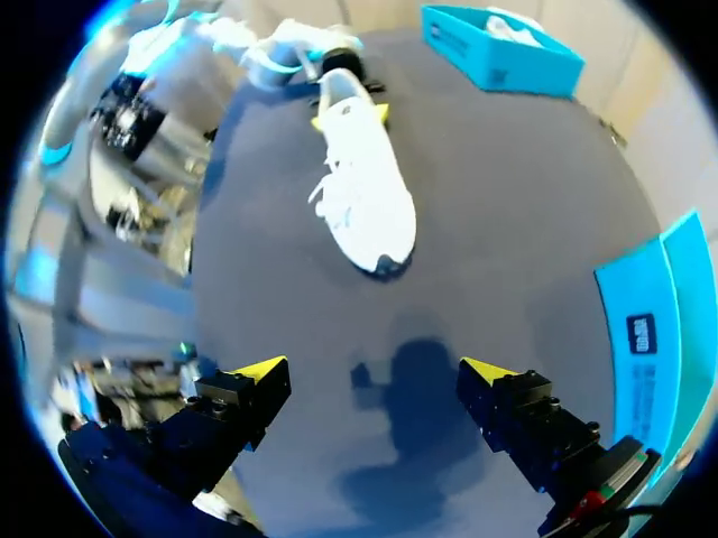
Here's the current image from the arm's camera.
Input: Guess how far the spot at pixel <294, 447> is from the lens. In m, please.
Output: Roughly 0.249 meters.
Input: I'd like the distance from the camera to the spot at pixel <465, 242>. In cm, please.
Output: Roughly 27.8 centimeters.
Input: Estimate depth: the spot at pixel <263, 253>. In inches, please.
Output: Roughly 12.7 inches.
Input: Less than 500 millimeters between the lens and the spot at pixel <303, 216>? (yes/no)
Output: Yes.
